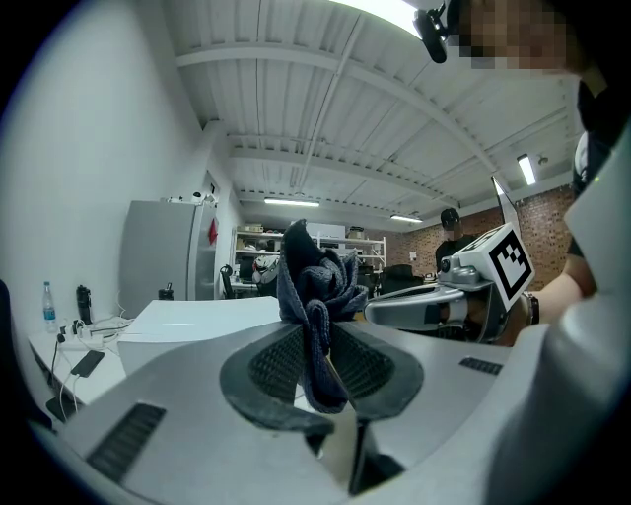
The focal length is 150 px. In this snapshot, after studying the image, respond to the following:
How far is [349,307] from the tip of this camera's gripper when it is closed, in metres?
0.02

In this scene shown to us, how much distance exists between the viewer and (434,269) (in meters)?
3.83

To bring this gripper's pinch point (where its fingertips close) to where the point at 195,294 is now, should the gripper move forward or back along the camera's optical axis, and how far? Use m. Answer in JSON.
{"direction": "forward", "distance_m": 0.586}

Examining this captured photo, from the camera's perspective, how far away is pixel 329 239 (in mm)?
3742

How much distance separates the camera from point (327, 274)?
10.0 cm

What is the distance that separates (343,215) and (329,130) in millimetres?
2689

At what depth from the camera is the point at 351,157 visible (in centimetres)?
221.2

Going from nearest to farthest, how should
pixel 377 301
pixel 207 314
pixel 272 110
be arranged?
pixel 377 301 → pixel 207 314 → pixel 272 110

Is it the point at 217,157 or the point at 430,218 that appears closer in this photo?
the point at 217,157

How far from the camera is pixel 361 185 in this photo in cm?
307.5

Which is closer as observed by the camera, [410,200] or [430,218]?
[410,200]

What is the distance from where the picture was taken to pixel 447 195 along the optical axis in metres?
2.89

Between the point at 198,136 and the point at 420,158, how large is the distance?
321.6cm

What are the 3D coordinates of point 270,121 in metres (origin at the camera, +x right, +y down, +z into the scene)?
(-0.586, -1.620, 1.542)

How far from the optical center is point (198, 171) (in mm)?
1255

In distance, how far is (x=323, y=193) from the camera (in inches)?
140.22

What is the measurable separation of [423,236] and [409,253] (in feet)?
2.54

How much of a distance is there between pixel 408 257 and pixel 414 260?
0.24 m

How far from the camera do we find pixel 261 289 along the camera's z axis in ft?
5.49

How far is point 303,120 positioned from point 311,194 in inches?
82.99

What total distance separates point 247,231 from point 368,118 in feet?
10.00

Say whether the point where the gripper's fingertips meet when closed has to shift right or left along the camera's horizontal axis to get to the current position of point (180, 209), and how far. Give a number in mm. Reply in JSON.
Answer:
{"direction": "left", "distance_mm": 819}

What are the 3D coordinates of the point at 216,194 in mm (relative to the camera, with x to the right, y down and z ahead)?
(-1299, -684, 1673)

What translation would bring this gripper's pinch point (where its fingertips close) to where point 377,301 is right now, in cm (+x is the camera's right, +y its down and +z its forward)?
(6.0, 0.7, 4.4)

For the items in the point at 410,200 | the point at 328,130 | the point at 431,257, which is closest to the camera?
the point at 328,130

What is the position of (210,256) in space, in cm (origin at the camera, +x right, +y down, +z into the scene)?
(-80.9, 7.5, 100.2)

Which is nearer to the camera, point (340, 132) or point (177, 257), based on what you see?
point (177, 257)
